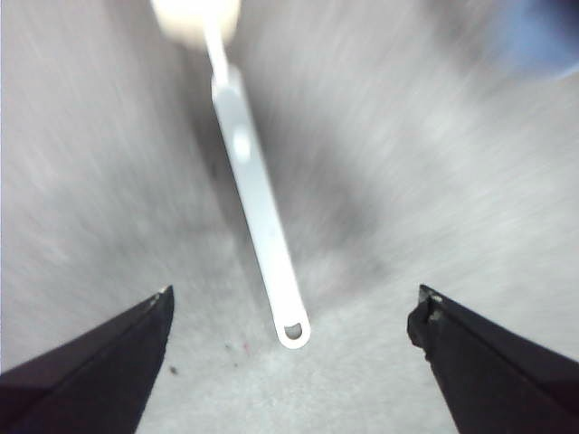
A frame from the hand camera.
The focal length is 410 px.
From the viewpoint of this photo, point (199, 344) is 9.5 in away.
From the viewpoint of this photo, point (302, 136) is 10.7 in away.
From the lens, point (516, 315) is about 10.3 in away.
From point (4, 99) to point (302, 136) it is 7.5 in.
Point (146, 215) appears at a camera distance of 10.0 in.
